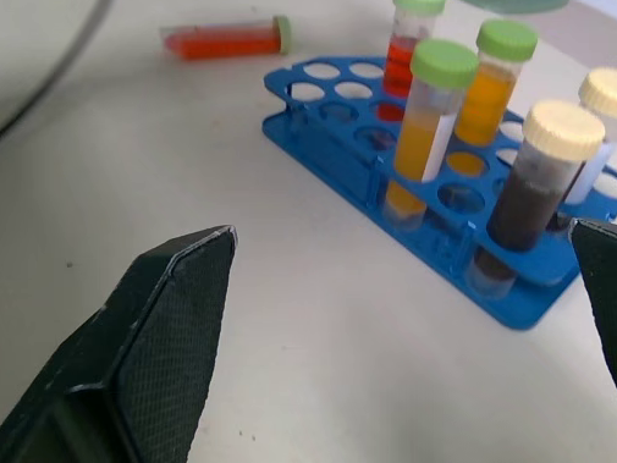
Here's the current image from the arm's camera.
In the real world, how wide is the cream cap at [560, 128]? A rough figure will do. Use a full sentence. Side to side, the width of the cream cap at [560, 128] is about 33 millimeters.
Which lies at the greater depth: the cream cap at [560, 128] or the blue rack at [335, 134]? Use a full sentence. Of the two, the cream cap at [560, 128] and the blue rack at [335, 134], the farther is the blue rack.
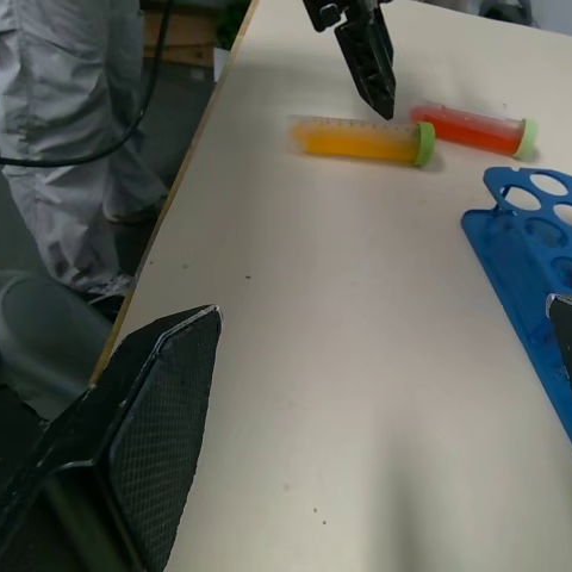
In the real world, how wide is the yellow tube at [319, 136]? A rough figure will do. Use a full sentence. Side to side, the width of the yellow tube at [319, 136] is about 26 millimeters.
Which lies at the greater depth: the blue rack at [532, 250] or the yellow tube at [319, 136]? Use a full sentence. Of the two, the blue rack at [532, 250] and the yellow tube at [319, 136], the farther is the yellow tube.
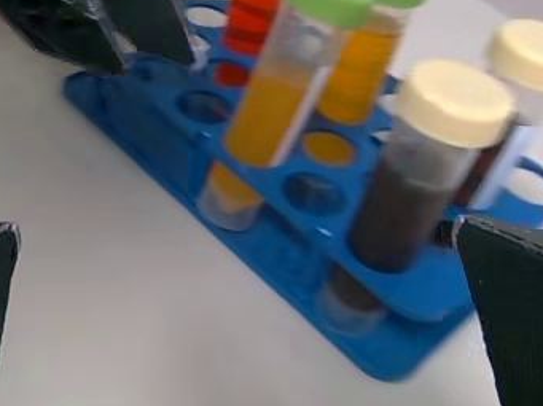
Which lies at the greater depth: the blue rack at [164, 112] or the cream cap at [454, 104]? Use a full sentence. Of the two, the blue rack at [164, 112] and the cream cap at [454, 104], the farther is the blue rack.
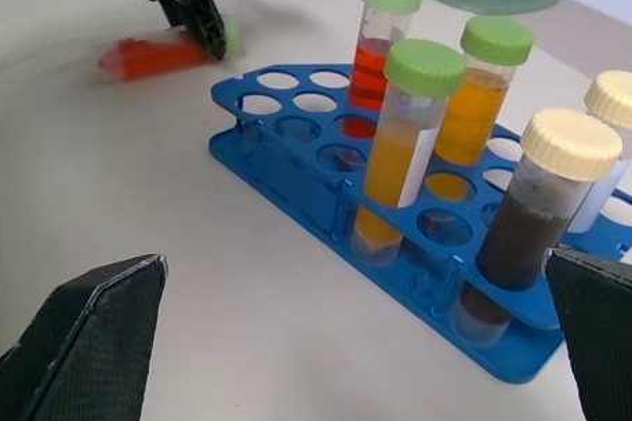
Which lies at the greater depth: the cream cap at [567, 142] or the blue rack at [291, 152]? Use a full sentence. Of the two, the cream cap at [567, 142] and the blue rack at [291, 152], the farther is the blue rack.
